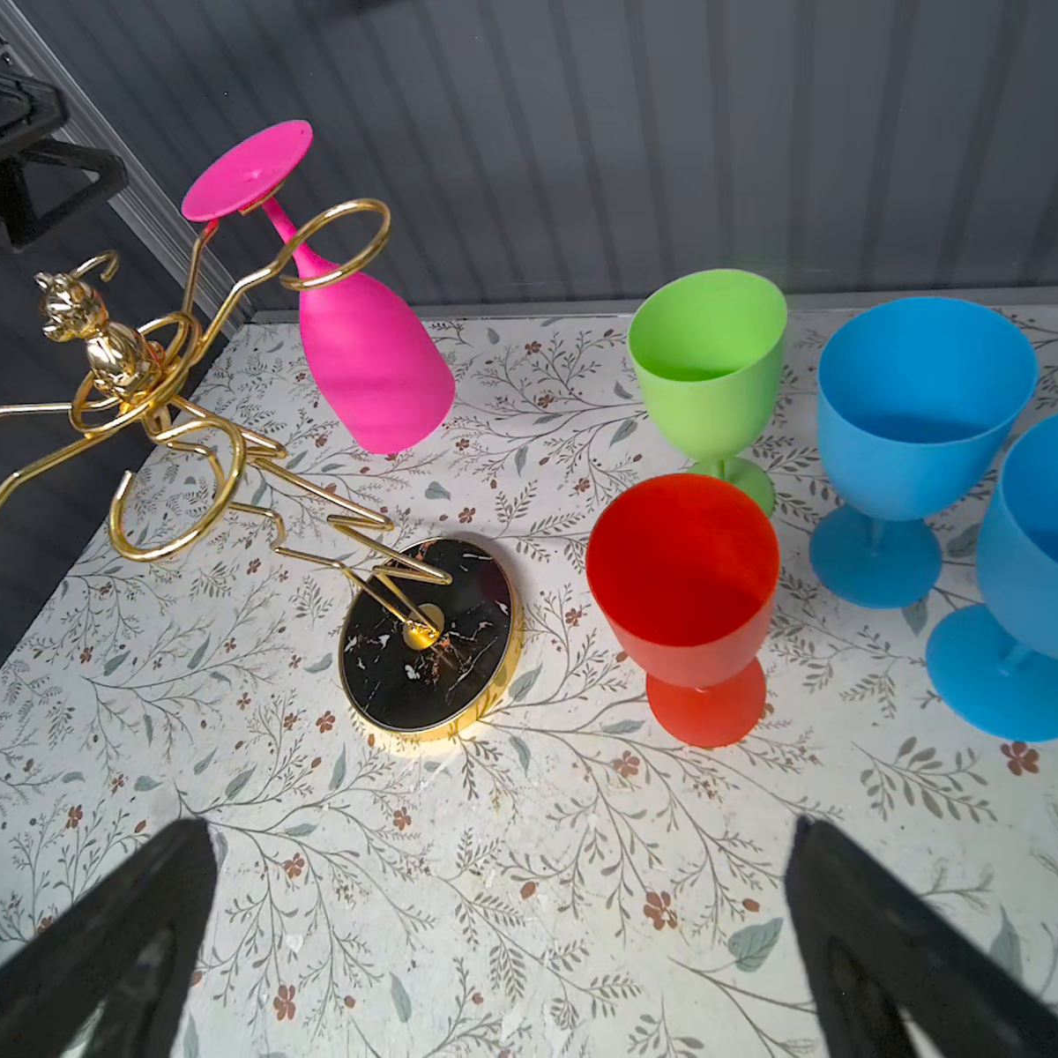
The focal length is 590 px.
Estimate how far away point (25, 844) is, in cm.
52.8
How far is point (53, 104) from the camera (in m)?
0.283
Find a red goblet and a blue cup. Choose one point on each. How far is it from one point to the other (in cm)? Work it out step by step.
Red goblet: at (682, 553), depth ≈ 31.1 cm
Blue cup: at (929, 368), depth ≈ 30.1 cm
Gap in the image plane ≈ 15.1 cm
Depth gap = 31.1 − 30.1 = 1.0 cm
Distance = √(gap in the image plane² + depth gap²) = √(15.1² + 1.0²) = 15.1 cm
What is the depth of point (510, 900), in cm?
36.8
